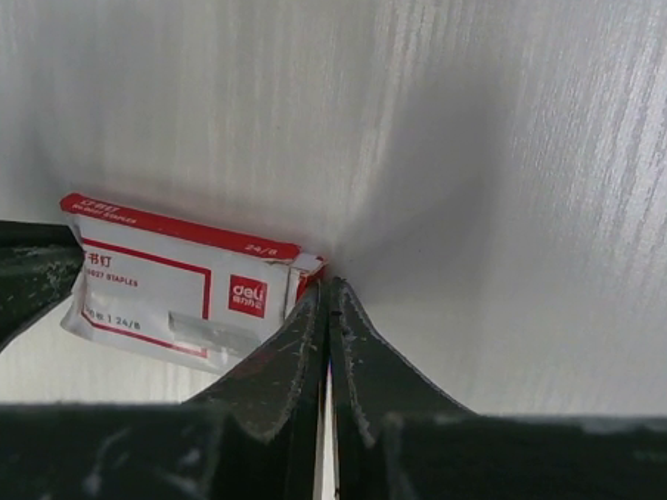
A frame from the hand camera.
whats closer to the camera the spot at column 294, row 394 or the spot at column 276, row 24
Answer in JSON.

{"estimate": "spot at column 294, row 394"}

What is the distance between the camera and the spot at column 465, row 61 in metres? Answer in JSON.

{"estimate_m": 0.118}

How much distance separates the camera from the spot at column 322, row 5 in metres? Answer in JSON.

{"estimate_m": 0.122}

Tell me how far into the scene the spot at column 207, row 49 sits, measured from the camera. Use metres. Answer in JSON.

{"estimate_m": 0.133}

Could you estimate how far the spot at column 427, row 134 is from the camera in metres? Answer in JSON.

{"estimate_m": 0.127}

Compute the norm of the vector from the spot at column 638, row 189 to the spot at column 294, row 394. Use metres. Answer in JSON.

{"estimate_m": 0.085}

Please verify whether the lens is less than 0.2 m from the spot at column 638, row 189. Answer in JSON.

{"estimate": true}

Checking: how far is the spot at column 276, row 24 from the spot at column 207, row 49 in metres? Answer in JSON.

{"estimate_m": 0.019}

